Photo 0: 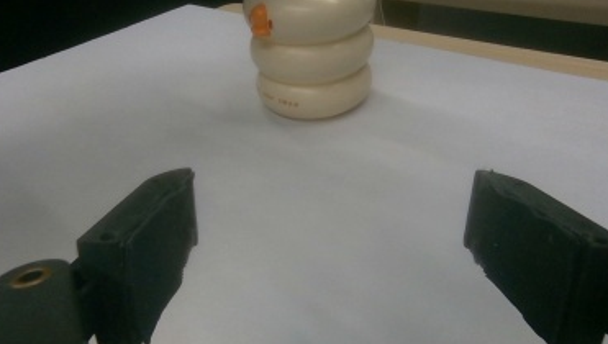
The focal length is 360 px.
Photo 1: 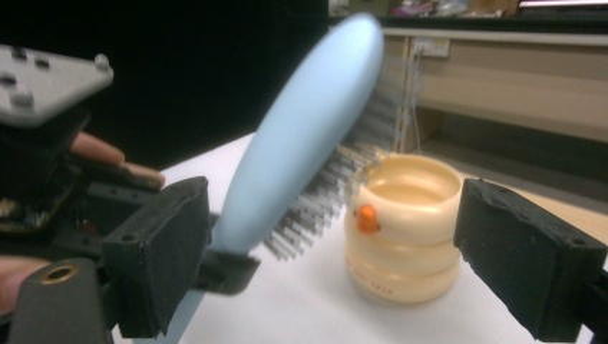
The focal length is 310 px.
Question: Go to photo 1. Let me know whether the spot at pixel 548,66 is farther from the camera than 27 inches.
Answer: yes

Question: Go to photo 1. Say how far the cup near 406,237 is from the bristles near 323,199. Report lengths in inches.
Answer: 4.8 inches

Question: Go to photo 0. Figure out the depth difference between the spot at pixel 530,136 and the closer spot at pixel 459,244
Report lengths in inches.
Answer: 2.7 inches

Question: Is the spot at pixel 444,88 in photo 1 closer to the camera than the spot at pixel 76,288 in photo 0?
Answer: no

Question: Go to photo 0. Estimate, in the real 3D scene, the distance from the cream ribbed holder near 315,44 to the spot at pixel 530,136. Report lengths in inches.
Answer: 6.9 inches

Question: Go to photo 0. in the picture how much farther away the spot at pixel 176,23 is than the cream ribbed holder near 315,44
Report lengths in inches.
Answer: 10.2 inches

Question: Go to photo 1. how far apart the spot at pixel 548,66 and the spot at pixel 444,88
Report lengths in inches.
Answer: 16.7 inches

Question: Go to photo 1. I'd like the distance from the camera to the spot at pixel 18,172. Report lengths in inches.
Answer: 4.4 inches

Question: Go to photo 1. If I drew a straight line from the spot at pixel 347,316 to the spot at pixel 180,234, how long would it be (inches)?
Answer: 8.8 inches

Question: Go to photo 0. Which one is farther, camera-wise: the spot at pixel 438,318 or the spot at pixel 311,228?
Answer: the spot at pixel 311,228

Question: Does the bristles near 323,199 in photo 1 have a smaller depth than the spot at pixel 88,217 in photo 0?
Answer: yes

